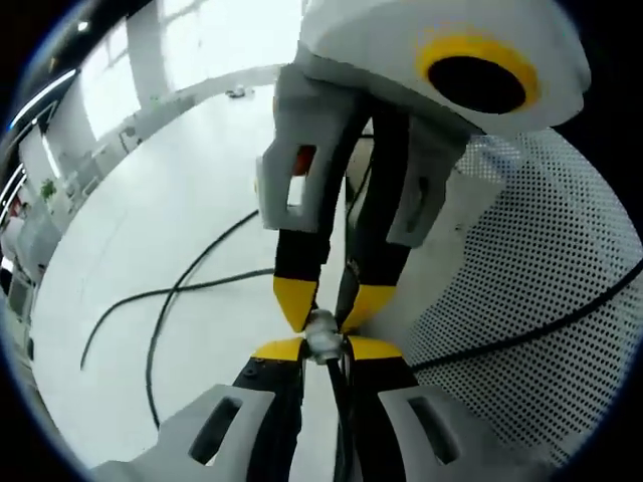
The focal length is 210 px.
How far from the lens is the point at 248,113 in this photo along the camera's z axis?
75.1cm

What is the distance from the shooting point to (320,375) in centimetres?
18.3

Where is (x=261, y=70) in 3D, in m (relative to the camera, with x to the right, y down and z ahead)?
(-0.628, -1.717, 1.527)

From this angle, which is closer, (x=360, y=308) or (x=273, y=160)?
(x=273, y=160)

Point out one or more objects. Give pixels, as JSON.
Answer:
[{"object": "cable gland", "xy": [319, 327]}]

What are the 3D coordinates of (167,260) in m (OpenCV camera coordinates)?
(-0.257, 0.028, 0.277)

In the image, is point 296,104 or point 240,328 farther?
point 240,328

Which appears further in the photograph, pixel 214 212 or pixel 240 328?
pixel 214 212

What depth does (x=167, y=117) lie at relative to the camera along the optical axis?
1.053 meters

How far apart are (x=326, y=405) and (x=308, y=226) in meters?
0.182

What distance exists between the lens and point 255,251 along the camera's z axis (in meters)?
0.284

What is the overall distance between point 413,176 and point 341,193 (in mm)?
282

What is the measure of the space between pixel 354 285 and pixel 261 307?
0.165 m

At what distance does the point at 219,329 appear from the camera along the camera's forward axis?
0.700 feet

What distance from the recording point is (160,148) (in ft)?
2.128

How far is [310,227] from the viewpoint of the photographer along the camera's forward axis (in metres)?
0.084

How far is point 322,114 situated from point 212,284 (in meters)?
0.257

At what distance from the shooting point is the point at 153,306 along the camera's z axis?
22.5cm
